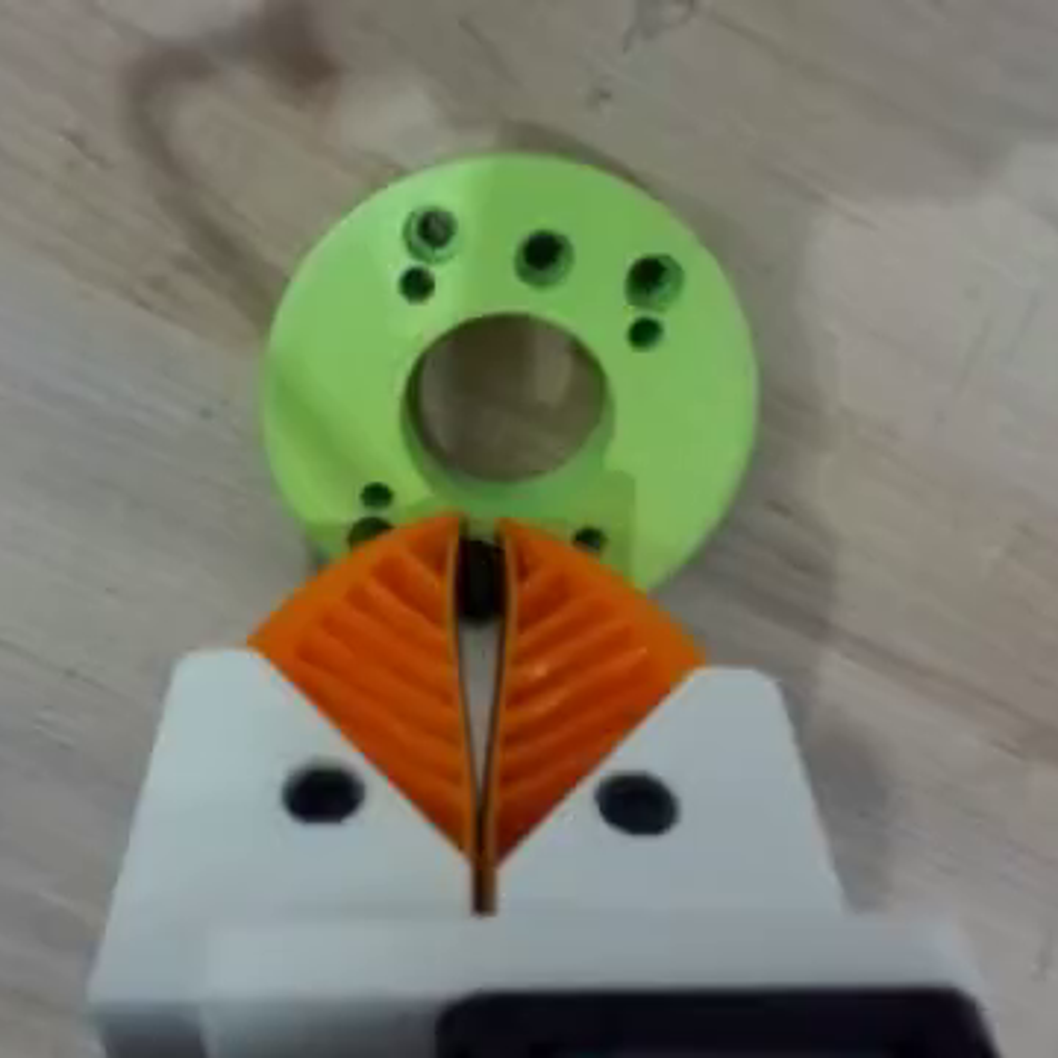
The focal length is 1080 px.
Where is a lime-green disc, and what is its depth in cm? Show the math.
Pixel: (504, 233)
Edge pixels: (271, 338), (757, 388)
Size in pixels = sqrt((757 - 271)**2 + (388 - 338)**2) = 489 px
Physical size ~ 8.7 cm
Distance from the camera = focal length * physical size / size in pixels = 1080 * 8.7 / 489 = 19.2 cm
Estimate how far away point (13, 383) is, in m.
0.21
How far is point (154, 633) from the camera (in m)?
0.23
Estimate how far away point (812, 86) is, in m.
0.19
